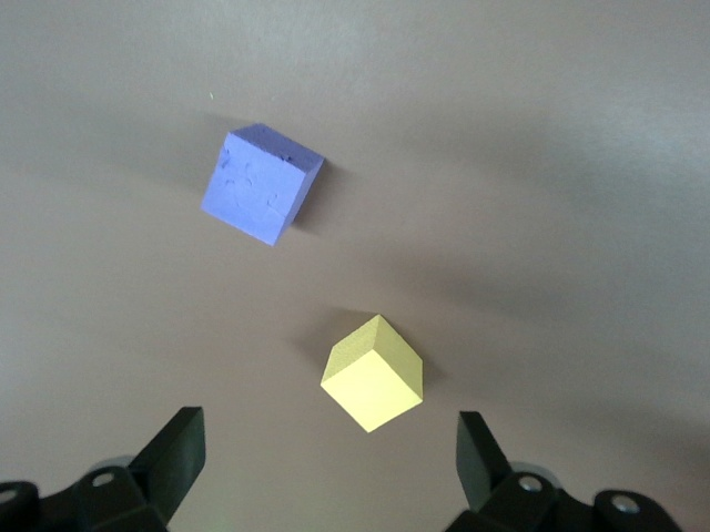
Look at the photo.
In three-dimensional space, how far apart are the yellow foam cube at [373, 370] and the purple block at [264, 172]?
=> around 6.9in
What's the yellow foam cube's width?
=> around 3.1in
which of the purple block and the yellow foam cube does the camera see from farther away
=> the yellow foam cube
